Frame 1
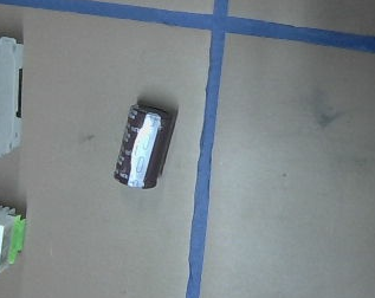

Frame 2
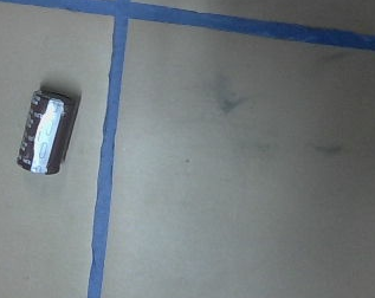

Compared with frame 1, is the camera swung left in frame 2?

No.

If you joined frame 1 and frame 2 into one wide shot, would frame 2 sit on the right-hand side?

Yes.

